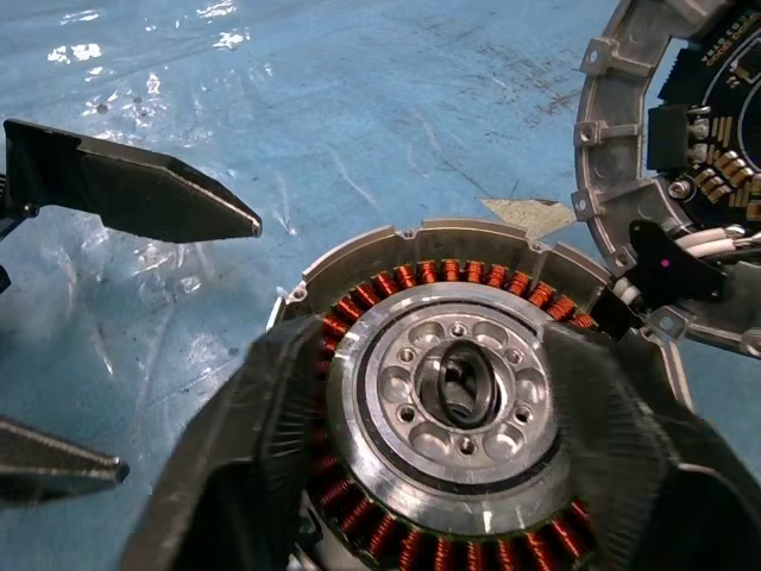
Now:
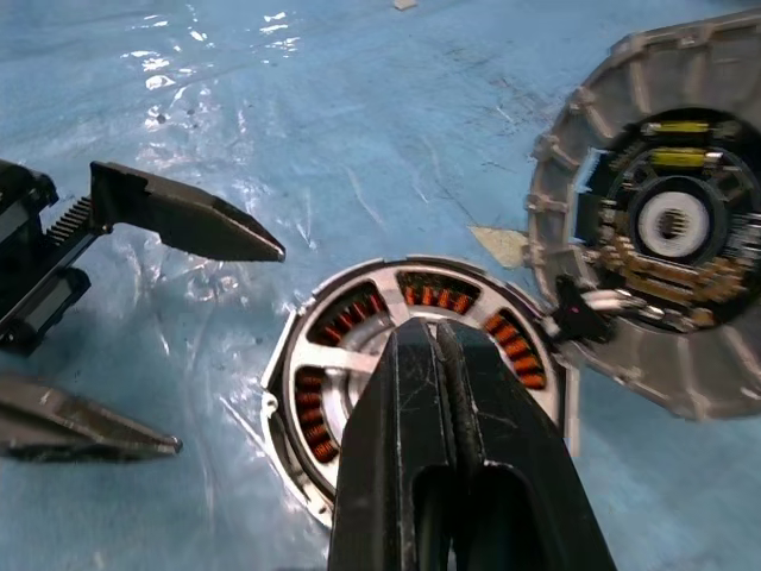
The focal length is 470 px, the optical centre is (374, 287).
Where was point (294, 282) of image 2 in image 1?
[274, 276]
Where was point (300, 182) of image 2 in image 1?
[272, 164]
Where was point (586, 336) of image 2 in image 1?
[686, 295]
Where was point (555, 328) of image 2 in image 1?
[634, 293]
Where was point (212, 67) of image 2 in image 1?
[160, 54]
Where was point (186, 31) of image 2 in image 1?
[130, 22]
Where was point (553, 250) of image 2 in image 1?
[620, 191]
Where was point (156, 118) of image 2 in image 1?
[96, 108]
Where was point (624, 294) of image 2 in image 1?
[736, 231]
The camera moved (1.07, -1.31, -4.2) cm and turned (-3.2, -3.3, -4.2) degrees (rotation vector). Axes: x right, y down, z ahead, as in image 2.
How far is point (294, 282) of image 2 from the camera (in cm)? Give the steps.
Same point in image 1: (274, 276)
Lens distortion: small
With the camera's turn undone = (274, 276) rotated by (3.2, 3.3, 4.2) degrees = (304, 244)
Parallax in y = 244 − 282 = -38 px
Pixels from centre = 244 − 287 = -43 px
Depth = (focal length × move down − pixels from centre × move ahead) / parallax = (470 × (-1.31) − (-43) × (-4.2)) / (-38) = (-615.7 − 180.6) / (-38) = -796.3 / (-38) = 21.0 cm
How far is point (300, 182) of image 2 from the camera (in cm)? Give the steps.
Same point in image 1: (272, 164)
Lens distortion: small
With the camera's turn undone = (272, 164) rotated by (3.2, 3.3, 4.2) degrees = (309, 131)
Parallax in y = 131 − 182 = -51 px
Pixels from centre = 131 − 287 = -156 px
Depth = (focal length × move down − pixels from centre × move ahead) / parallax = (470 × (-1.31) − (-156) × (-4.2)) / (-51) = (-615.7 − 655.2) / (-51) = -1270.9 / (-51) = 24.9 cm
